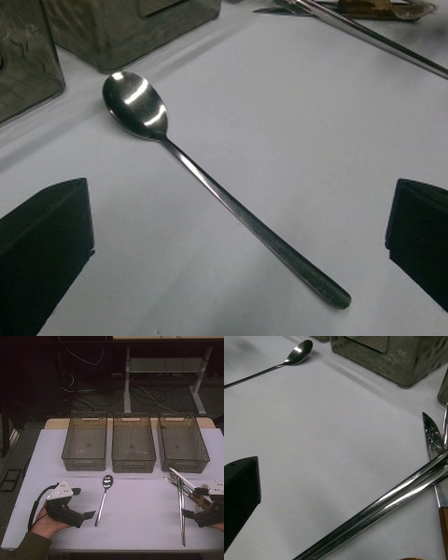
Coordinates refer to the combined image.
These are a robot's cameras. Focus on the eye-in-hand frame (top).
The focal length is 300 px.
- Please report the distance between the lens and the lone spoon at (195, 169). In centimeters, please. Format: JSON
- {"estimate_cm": 18.2}
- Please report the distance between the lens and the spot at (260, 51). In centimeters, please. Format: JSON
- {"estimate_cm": 27.8}
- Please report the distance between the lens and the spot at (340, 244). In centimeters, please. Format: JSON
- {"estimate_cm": 16.6}
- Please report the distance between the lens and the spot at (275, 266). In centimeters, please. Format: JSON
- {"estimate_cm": 15.2}
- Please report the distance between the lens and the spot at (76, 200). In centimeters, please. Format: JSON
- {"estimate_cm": 7.6}
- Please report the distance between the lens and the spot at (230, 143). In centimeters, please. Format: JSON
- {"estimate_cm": 20.0}
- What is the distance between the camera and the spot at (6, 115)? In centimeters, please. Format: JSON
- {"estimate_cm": 17.7}
